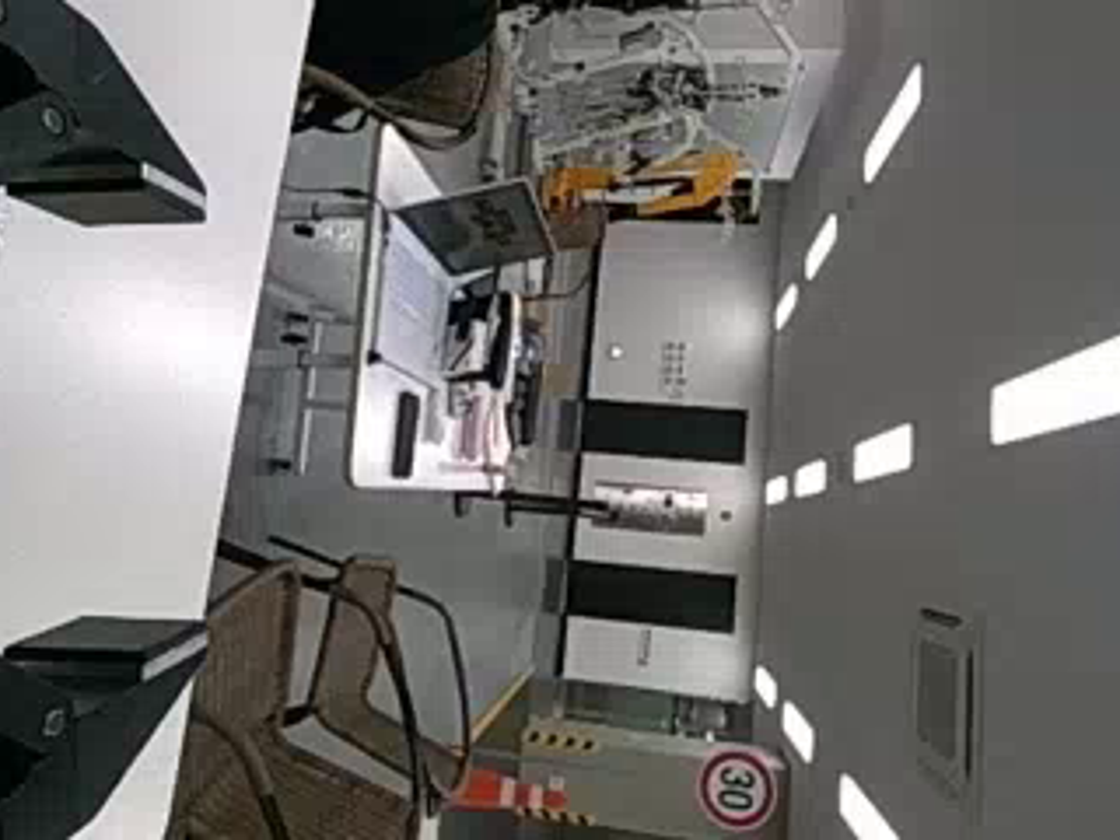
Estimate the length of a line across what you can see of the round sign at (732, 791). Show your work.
Actual span ≈ 44.0 cm
Endpoints: (698, 791), (775, 791)
Apparent span = 775 - 698 = 77 px
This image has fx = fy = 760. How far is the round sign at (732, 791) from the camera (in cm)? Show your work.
Depth = focal length · actual span / apparent span = 760 · 44.0 / 77 = 434.3 cm
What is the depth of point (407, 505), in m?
3.719
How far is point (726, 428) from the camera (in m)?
9.900
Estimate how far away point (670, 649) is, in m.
9.872
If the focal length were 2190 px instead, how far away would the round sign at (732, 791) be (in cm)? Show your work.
Depth = focal length · actual span / apparent span = 2190 · 44.0 / 77 = 1251.4 cm
